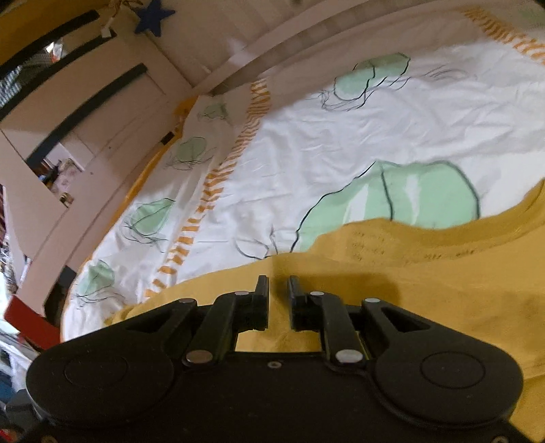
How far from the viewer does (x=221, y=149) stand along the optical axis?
0.706m

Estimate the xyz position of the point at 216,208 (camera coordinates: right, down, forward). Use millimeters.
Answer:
(-120, -31, 504)

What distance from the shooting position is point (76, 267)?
2.145ft

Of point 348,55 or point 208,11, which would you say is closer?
point 348,55

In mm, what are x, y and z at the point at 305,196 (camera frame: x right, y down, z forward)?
(42, -38, 355)

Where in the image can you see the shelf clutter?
[56,177]

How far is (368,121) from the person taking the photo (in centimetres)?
38.7

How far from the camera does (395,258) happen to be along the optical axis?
0.683 feet

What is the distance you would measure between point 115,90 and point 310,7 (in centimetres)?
82.6

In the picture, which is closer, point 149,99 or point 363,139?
point 363,139

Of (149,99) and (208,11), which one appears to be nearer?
(208,11)

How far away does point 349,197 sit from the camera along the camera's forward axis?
0.287 m

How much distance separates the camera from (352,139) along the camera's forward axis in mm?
381

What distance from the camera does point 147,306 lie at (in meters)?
0.390

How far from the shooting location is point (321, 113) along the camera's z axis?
520 millimetres

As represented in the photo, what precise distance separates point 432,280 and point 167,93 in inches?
48.12

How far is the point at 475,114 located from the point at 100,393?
395 mm

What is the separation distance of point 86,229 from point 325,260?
2.735ft
